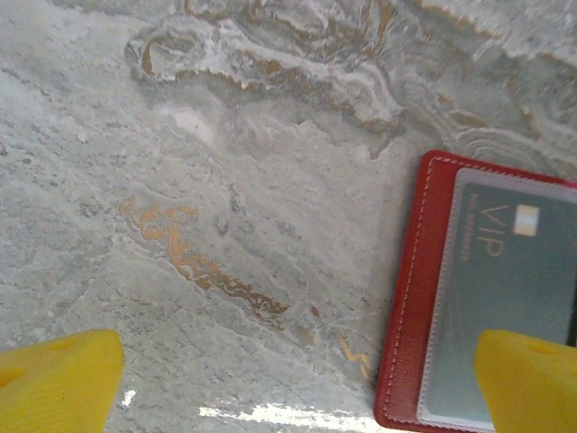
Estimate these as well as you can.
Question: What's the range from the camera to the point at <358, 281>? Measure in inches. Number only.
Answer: 5.3

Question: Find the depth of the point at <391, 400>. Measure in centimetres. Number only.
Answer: 13.0

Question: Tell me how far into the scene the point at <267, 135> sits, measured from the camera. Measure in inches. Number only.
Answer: 5.2

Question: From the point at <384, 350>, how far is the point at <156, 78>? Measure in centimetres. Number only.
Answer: 13.2

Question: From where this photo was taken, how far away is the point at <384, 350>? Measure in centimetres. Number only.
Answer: 13.3

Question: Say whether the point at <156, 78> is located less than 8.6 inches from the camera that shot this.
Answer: Yes.

